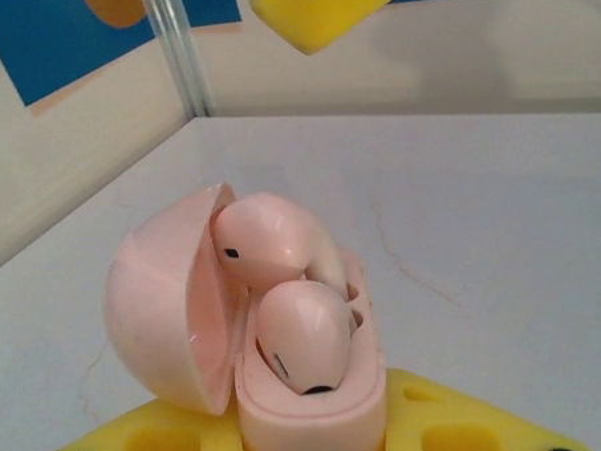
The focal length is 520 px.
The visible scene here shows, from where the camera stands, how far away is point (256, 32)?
2.485 ft

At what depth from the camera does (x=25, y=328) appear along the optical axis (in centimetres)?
47.7

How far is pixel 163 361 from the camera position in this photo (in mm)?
63

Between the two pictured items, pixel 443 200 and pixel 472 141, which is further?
pixel 472 141

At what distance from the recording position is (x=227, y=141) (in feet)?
2.381

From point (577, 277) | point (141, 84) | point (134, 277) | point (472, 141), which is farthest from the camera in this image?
point (141, 84)

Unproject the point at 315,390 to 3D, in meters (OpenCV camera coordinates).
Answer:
(0.002, 0.020, 0.065)

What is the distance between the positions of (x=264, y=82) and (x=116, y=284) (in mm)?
769

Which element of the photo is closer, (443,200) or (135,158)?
(443,200)

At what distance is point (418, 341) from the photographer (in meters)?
0.361

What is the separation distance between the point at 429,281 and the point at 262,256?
35.1 centimetres

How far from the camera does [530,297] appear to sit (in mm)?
369

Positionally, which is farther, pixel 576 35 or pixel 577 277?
pixel 576 35

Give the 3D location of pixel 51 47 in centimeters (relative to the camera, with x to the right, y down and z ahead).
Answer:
(-31.3, -22.4, 64.8)

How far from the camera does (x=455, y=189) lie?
502 mm

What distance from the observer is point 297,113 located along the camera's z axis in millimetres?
804

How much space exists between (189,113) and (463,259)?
591 mm

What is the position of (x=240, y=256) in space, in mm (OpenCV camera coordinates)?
(-8, 4, 75)

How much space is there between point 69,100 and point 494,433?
71.7 cm

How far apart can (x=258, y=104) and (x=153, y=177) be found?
9.07 inches

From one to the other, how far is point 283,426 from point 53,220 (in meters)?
0.683

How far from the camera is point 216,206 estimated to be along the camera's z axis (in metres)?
0.080

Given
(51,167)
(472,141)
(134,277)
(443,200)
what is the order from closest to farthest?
(134,277) < (443,200) < (472,141) < (51,167)
